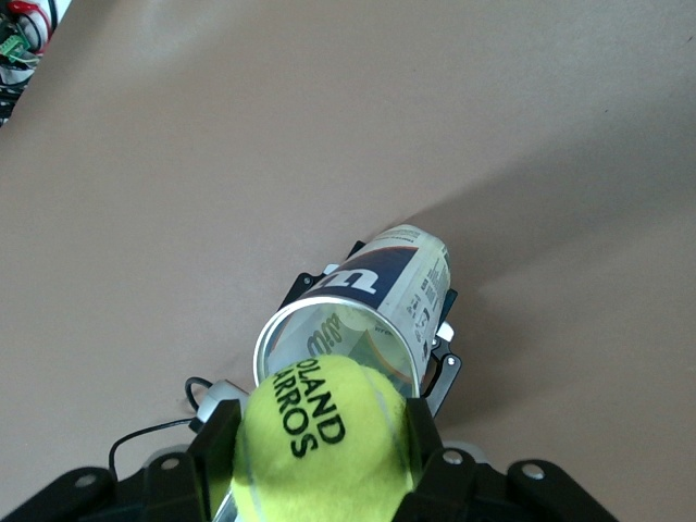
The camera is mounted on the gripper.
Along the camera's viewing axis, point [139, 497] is 4 inches out.
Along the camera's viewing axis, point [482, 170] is 13 inches out.
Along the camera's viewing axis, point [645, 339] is 13 inches out.
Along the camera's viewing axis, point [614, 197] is 12 inches out.
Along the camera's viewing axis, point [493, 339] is 14 inches out.
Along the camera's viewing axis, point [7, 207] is 19 inches out.
